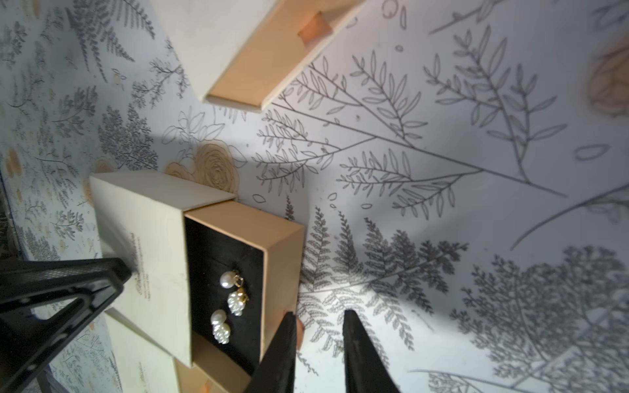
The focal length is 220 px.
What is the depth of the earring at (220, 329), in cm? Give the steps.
True size: about 1.9 cm
Edge pixels: (216, 310), (224, 343)
Size in the image = sqrt((224 - 216)^2 + (343 - 310)^2) = 34 px
Distance from the camera = focal length * true size / size in the image = 220 * 1.9 / 34 = 12.3 cm
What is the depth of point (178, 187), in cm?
13.3
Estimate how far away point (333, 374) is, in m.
0.13
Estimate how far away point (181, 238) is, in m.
0.11
